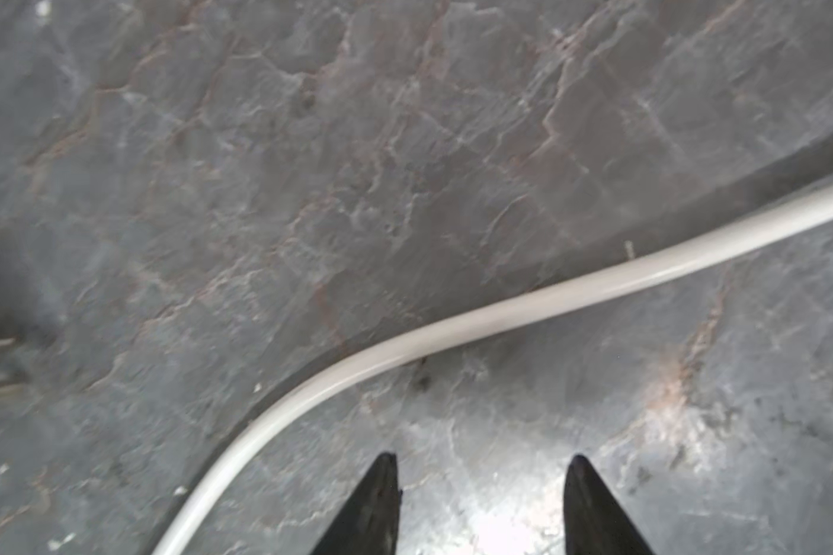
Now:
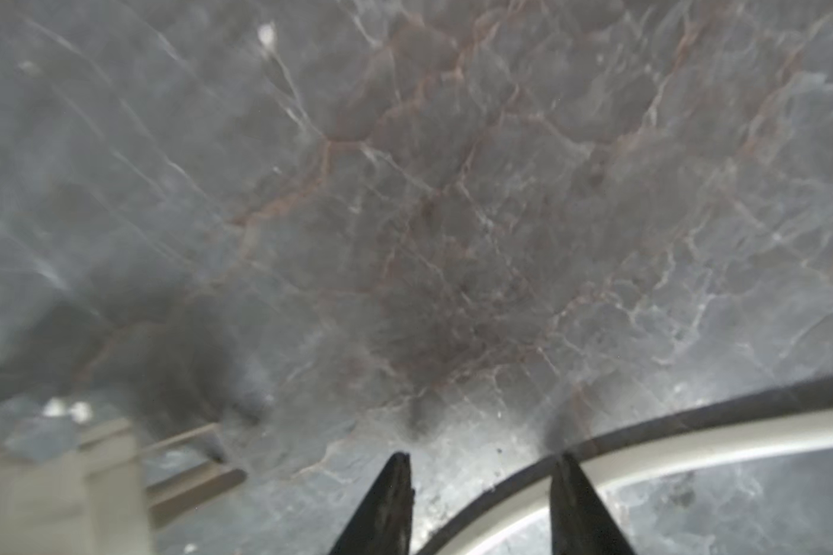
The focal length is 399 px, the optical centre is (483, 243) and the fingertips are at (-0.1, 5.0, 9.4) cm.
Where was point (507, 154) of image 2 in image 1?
[236, 88]
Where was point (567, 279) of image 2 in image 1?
[296, 190]
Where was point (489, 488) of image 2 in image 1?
[254, 388]
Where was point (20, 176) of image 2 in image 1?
out of view
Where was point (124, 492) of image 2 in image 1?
out of view
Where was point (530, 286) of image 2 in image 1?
[268, 198]
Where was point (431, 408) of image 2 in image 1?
[197, 316]
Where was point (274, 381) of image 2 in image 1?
[66, 301]
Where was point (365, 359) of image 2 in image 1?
[140, 275]
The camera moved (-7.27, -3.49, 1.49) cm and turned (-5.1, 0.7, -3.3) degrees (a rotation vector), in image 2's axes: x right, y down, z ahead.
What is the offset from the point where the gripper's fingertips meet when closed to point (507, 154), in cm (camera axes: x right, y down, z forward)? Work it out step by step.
In image 1: (236, 88)
Lens distortion: small
With the camera's turn undone = (236, 88) rotated by (5.1, -0.7, 3.3) degrees = (230, 29)
Disparity in x = 230 - 507 = -277 px
Pixels from centre = 230 - 483 = -253 px
Depth = (focal length * move right - pixels from centre * move ahead) / disparity = (399 * (-7.27) - (-253) * 1.49) / (-277) = (-2900.73 - (-376.97)) / (-277) = -2523.76 / (-277) = 9.1 cm
Right of the camera = (x - centre x) * depth / focal length = (507 - 483) * 9.1 / 399 = 0.5 cm
Down from the camera = (y - centre y) * depth / focal length = (154 - 243) * 9.1 / 399 = -2.0 cm
From the fingertips = (right, down, depth) - fingertips = (0.5, -2.0, 9.1) - (-0.1, 5.0, 9.4) = (0.6, -7.0, -0.3) cm
Between the fingers? no
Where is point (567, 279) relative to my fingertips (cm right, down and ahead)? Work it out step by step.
In image 1: (296, 190)
Lens distortion: small
With the camera's turn undone = (296, 190) rotated by (5.1, -0.7, 3.3) degrees = (291, 142)
Disparity in x = 291 - 567 = -276 px
Pixels from centre = 291 - 483 = -192 px
Depth = (focal length * move right - pixels from centre * move ahead) / disparity = (399 * (-7.27) - (-192) * 1.49) / (-276) = (-2900.73 - (-286.08)) / (-276) = -2614.65 / (-276) = 9.5 cm
Right of the camera = (x - centre x) * depth / focal length = (567 - 483) * 9.5 / 399 = 2.0 cm
Down from the camera = (y - centre y) * depth / focal length = (279 - 243) * 9.5 / 399 = 0.9 cm
From the fingertips = (right, down, depth) - fingertips = (2.0, 0.9, 9.5) - (-0.1, 5.0, 9.4) = (2.1, -4.1, 0.1) cm
Between the fingers? no
